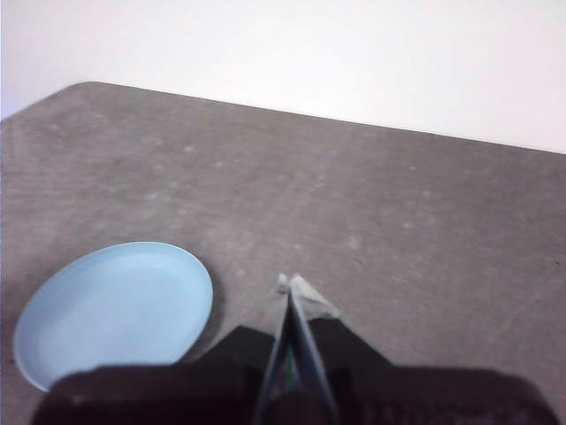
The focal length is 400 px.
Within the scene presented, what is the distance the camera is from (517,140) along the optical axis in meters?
0.722

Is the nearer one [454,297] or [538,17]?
[454,297]

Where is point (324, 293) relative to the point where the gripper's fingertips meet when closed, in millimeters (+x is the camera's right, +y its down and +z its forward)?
(41, 72, 341)

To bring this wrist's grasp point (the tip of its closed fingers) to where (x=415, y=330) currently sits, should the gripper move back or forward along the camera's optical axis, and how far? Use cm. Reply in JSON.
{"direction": "forward", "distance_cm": 29.9}

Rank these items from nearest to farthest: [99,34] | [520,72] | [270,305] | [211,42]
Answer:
[270,305] < [520,72] < [211,42] < [99,34]

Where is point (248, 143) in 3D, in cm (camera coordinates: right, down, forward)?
(-7.9, -12.7, 74.7)

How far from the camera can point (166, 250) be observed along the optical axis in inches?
19.79

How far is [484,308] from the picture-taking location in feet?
1.487

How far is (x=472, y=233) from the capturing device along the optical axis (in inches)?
21.58

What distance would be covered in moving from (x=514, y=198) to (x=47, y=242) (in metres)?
0.677

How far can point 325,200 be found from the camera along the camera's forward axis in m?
0.611

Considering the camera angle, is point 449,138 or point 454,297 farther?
point 449,138

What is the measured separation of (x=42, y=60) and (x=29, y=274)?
29.54 inches

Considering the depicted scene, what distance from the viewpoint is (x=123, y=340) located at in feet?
1.396

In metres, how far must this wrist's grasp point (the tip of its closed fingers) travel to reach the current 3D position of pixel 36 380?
0.356

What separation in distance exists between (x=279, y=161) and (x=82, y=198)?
32.0 centimetres

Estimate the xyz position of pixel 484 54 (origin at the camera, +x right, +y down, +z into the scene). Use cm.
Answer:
(32.0, -25.8, 66.0)

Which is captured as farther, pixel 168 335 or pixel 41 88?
pixel 41 88

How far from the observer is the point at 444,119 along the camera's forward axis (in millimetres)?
747

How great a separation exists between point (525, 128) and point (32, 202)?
2.715ft

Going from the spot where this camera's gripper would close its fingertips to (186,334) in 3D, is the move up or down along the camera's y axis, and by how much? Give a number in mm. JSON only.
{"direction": "down", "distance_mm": 106}

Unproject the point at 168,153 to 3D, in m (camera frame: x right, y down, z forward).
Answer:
(-0.220, -0.104, 0.723)

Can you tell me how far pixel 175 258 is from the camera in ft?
1.621

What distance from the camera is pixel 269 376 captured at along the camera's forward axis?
0.085 metres

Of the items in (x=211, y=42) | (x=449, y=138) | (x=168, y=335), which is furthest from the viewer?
(x=211, y=42)

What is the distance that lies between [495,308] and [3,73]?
129.5cm

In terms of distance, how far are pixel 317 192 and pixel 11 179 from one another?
50.7 centimetres
